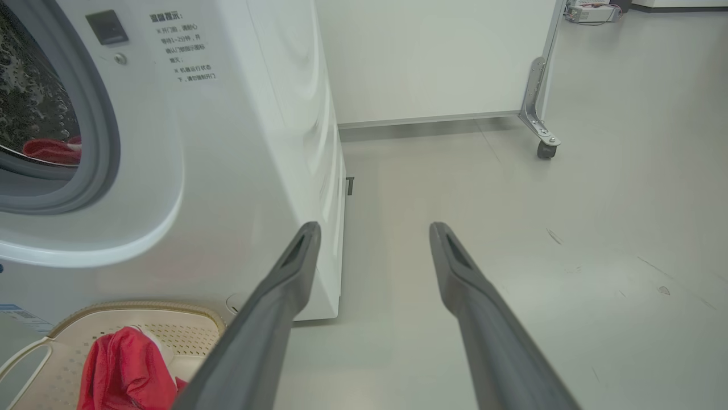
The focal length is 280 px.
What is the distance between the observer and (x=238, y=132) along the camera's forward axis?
23.4 cm

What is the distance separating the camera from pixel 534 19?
2.150 ft

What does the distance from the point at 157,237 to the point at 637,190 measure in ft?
3.16

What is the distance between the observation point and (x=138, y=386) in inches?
13.63

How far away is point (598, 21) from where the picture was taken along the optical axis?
1.90 metres

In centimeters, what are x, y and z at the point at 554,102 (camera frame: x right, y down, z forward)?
(71.1, -45.2, 101.6)

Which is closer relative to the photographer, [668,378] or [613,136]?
[668,378]

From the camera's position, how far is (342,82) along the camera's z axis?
2.527 ft

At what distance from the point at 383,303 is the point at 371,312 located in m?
0.03

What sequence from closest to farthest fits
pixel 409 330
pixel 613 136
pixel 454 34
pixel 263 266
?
pixel 263 266 < pixel 409 330 < pixel 454 34 < pixel 613 136

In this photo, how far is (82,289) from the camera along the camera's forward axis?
37.9cm

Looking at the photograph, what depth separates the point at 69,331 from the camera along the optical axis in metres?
0.38

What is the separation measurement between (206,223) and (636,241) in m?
0.77

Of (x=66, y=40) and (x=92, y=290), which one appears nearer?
(x=66, y=40)

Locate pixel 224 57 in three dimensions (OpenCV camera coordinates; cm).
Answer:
(-9.8, -11.8, 19.6)

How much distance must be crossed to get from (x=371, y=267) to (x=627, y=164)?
29.45 inches

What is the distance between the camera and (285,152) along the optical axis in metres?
0.28

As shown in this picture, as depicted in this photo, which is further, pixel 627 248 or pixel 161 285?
pixel 627 248

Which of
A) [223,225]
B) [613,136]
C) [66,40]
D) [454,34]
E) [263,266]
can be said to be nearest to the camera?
[66,40]

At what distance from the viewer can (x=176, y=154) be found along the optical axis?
25.8 centimetres

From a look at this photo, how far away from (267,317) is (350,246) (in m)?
0.55

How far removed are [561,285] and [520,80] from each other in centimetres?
57.7

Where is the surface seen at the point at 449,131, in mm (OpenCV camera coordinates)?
(290, -314, 934)
